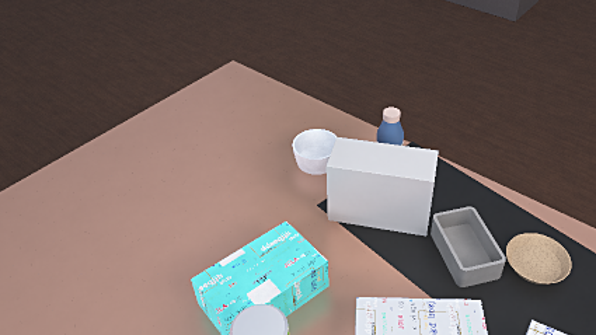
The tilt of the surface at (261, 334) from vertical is 90°.
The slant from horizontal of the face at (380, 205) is 90°.
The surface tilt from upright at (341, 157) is 90°.
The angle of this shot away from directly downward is 48°.
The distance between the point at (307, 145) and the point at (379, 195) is 259 mm.
